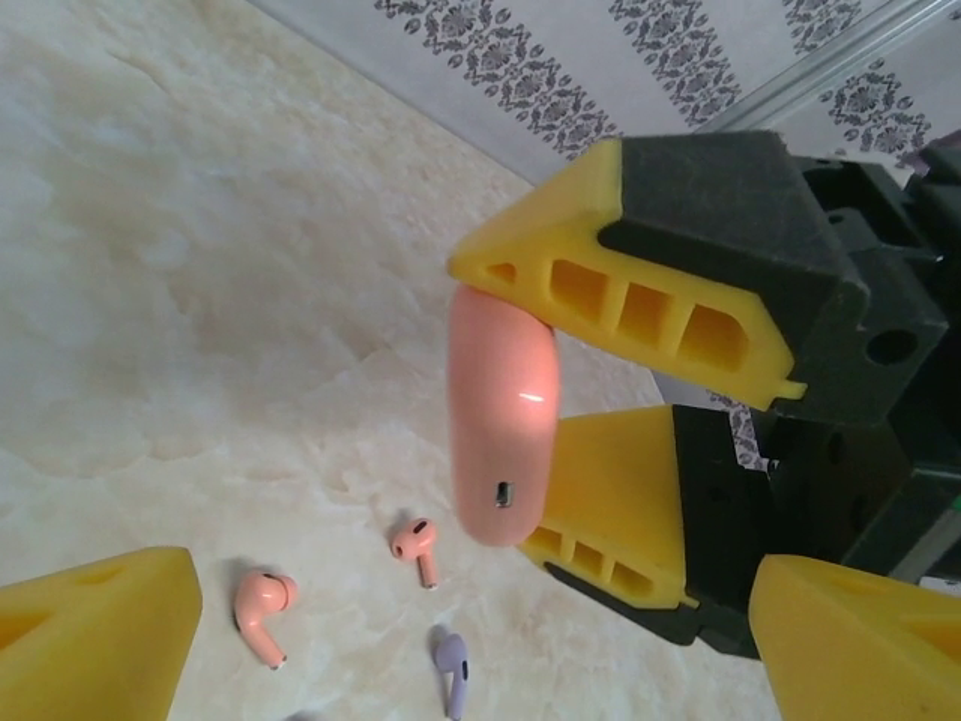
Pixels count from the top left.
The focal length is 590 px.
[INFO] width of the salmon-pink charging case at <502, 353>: 20 millimetres.
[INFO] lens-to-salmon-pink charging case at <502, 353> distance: 104 millimetres.
